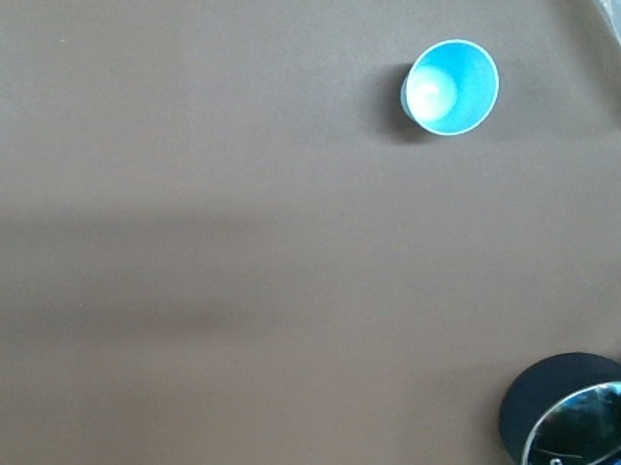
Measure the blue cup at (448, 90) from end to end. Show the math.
Actual span ≈ 8.5 cm
Opposite edges: (417, 122), (487, 53)
Apparent span = √((487 - 417)² + (122 - 53)²) = 98 px
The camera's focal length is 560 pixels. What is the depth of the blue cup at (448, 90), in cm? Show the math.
Distance = focal length · actual span / apparent span = 560 · 8.5 / 98 = 48.6 cm
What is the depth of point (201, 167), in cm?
58.0
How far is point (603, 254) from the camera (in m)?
0.577
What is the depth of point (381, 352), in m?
0.624
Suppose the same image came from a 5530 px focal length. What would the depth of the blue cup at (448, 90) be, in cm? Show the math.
Distance = focal length · actual span / apparent span = 5530 · 8.5 / 98 = 479.6 cm
